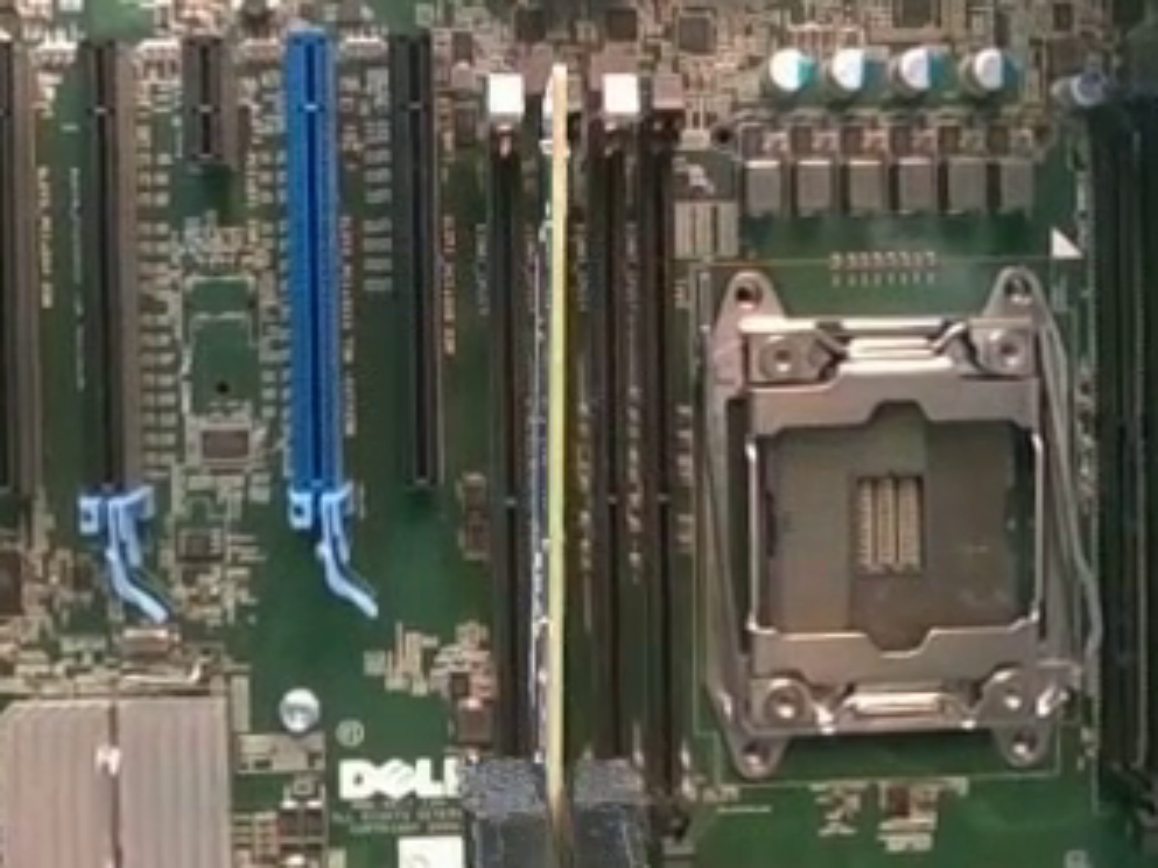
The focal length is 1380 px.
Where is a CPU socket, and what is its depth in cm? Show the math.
Location: (883, 575)
Edges: (875, 320), (895, 729)
Span in pixels = √((895 - 875)² + (729 - 320)²) = 409 px
Physical span ≈ 8.3 cm
Depth = focal length × physical span / span in pixels = 1380 × 8.3 / 409 = 28.0 cm
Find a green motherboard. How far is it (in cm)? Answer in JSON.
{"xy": [795, 92], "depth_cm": 28.0}
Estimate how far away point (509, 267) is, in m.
0.280
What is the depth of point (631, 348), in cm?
28.0
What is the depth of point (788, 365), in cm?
27.8
